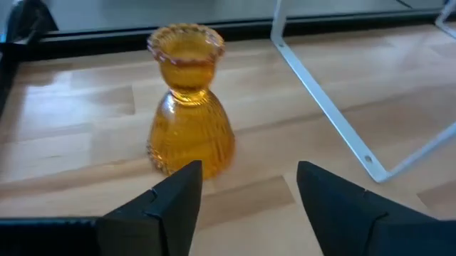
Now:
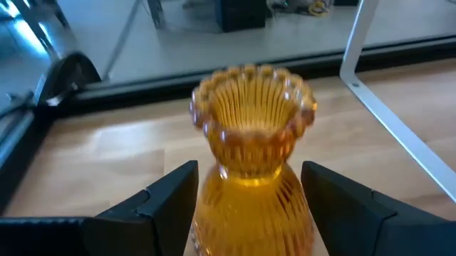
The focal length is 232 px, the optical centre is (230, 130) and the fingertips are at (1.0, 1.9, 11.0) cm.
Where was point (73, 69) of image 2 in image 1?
[33, 14]
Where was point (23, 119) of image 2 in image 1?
out of view
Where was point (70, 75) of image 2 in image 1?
[31, 20]
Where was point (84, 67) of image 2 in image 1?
[42, 13]
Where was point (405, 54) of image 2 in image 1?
[320, 25]
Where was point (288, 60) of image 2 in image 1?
[226, 22]
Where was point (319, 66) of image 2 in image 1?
[253, 29]
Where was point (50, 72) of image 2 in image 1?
[12, 14]
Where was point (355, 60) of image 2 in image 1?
[281, 26]
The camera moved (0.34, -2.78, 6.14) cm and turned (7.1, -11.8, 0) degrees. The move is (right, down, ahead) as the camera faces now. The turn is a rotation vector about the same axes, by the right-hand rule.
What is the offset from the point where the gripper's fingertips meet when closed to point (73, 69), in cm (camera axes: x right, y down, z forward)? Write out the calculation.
Match in image 1: (33, 14)
Lens distortion: small
Corrected for the turn = (33, 14) rotated by (-7.1, 11.8, 0) degrees = (111, 60)
Disparity in x = 111 − 73 = 38 px
Pixels from centre = 111 − 230 = -119 px
Depth = (focal length × move right − pixels from centre × move ahead) ÷ disparity = (232 × 0.34 − (-119) × 6.14) ÷ 38 = (78.88 − (-730.66)) ÷ 38 = 809.54 ÷ 38 = 21.3 cm
Right of the camera ≈ -14.6 cm
Down from the camera ≈ -5.7 cm
From the fingertips = (right, down, depth) − fingertips = (-14.6, -5.7, 21.3) − (1.0, 1.9, 11.0) = (-15.6, -7.6, 10.3) cm
Would the fingertips close on that exact spot? no
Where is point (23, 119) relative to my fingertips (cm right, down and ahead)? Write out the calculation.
Match in image 1: out of view, so can't triangulate
Depth by eye ≈ 18.3 cm
Right of the camera ≈ -16.5 cm
Down from the camera ≈ -0.8 cm
From the fingertips = (right, down, depth) − fingertips = (-16.5, -0.8, 18.3) − (1.0, 1.9, 11.0) = (-17.5, -2.7, 7.3) cm
Would the fingertips close on that exact spot? no
